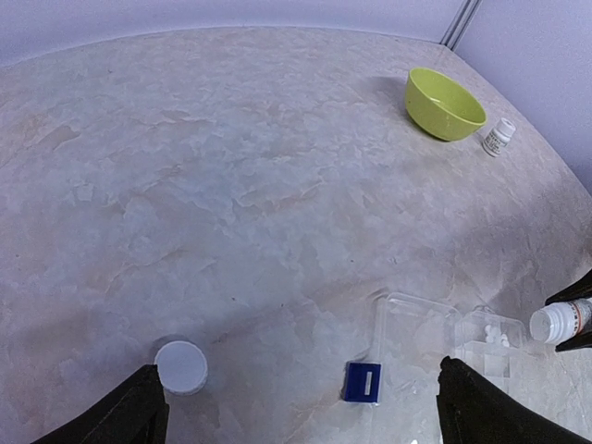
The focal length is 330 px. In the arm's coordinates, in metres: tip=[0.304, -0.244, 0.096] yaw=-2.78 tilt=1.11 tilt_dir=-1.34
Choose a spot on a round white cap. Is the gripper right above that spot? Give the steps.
Round white cap: pixel (180, 366)
Where the gripper would land: (260, 405)
Offset right in the picture ≈ -0.045 m
Offset up in the picture ≈ 0.017 m
Picture right, in the arm's axes = (cos(yaw), sin(yaw)) = (cos(-2.78), sin(-2.78)) = (-0.935, -0.354)
Picture up, in the arm's axes = (-sin(yaw), cos(yaw)) = (0.354, -0.935)
Move = offset right · picture right + offset up · picture up = -0.045 · (-0.935, -0.354) + 0.017 · (0.354, -0.935) = (0.048, 0.000) m
New position = tip + move = (0.304, -0.244) + (0.048, 0.000) = (0.352, -0.244) m
Distance to move = √(0.048² + 0.000²) = 0.048 m
Lined up (within 0.02 m)? 0.048 ≥ 0.02, so no
